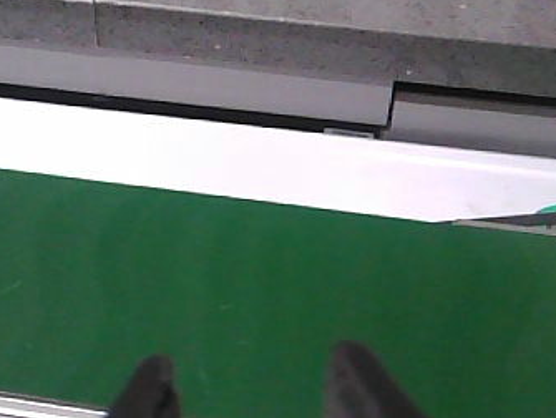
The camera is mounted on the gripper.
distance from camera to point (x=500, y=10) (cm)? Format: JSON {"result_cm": 59.8}
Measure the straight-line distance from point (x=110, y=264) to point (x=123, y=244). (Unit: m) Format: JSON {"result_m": 0.016}
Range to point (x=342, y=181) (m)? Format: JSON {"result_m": 0.585}
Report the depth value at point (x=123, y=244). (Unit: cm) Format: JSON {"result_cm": 41.9}
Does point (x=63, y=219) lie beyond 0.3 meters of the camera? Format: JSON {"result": true}
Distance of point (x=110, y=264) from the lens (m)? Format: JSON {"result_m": 0.407}
